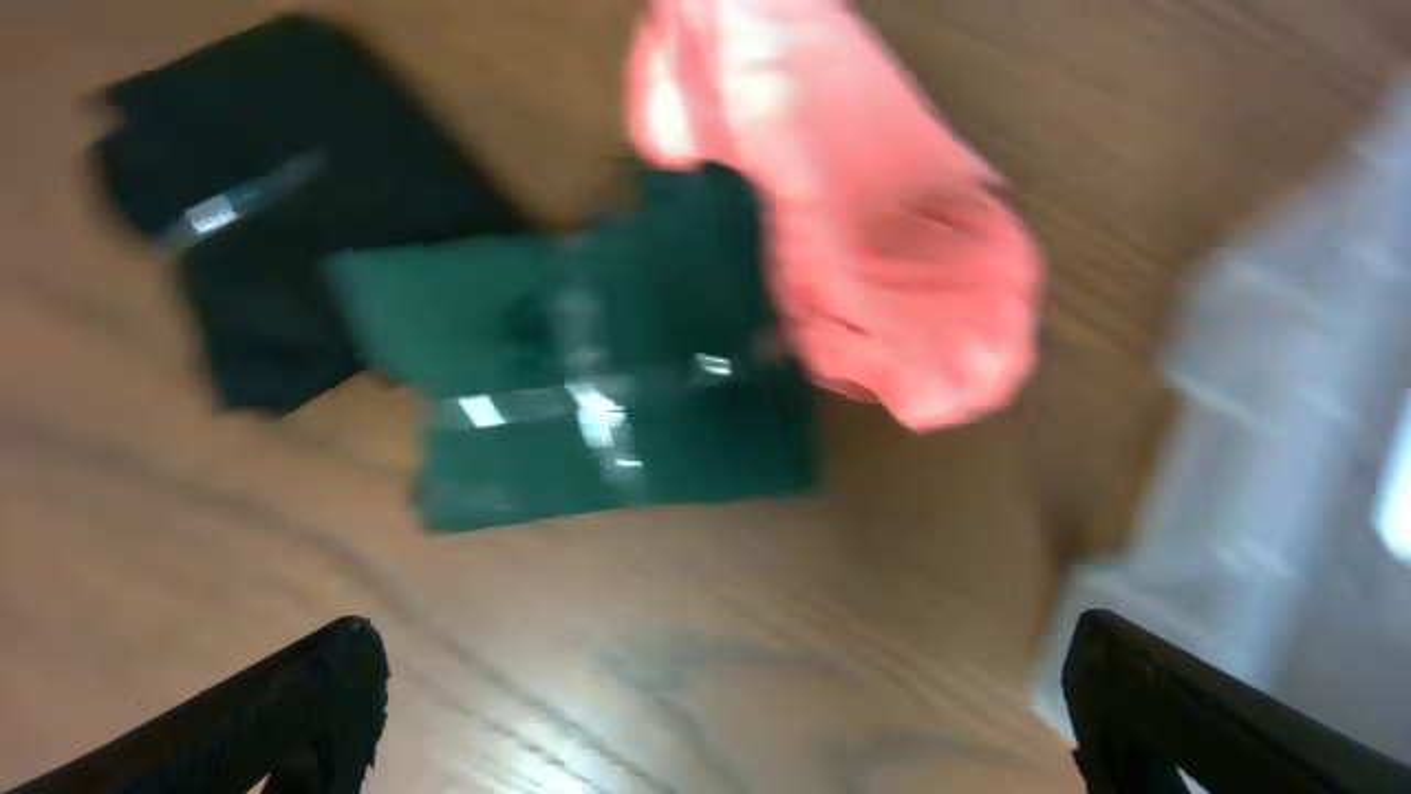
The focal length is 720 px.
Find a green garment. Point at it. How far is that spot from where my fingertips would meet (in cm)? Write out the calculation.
Where the fingertips would meet: pixel (703, 652), depth ≈ 9.5 cm
Green garment: pixel (453, 305), depth ≈ 27.1 cm
Forward = object depth - fingertip depth = 27.1 - 9.5 = 17.6 cm
Right of the fingertips ≈ -9.7 cm
Down from the fingertips ≈ -6.9 cm
Straight-line distance = √(forward² + right² + down²) = √(17.6² + (-9.7)² + (-6.9)²) = 21.2 cm
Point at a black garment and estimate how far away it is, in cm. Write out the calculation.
Location: (276, 120)
Opposite edges: (177, 262), (431, 120)
Span in the image = √((431 - 177)² + (262 - 120)²) = 291 px
Actual span ≈ 12.4 cm
Depth = focal length × actual span / span in the image = 720 × 12.4 / 291 = 30.7 cm
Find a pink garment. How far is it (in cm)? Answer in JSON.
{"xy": [772, 91], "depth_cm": 31.1}
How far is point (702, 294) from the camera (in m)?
0.282
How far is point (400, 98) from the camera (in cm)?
33.6
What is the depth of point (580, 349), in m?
0.284
